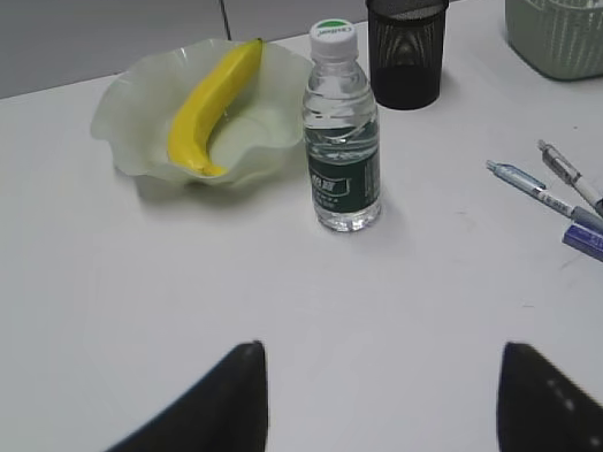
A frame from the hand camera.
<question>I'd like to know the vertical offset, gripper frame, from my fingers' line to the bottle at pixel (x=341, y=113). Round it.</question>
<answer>1 cm up</answer>
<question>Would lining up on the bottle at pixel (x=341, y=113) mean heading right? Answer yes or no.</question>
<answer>no</answer>
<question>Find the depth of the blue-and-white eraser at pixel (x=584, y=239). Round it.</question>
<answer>around 46 cm</answer>
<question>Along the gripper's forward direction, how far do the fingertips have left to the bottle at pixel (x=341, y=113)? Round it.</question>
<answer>around 30 cm</answer>
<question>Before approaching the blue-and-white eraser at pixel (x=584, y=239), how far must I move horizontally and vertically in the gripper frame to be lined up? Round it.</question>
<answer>17 cm right, 9 cm down</answer>
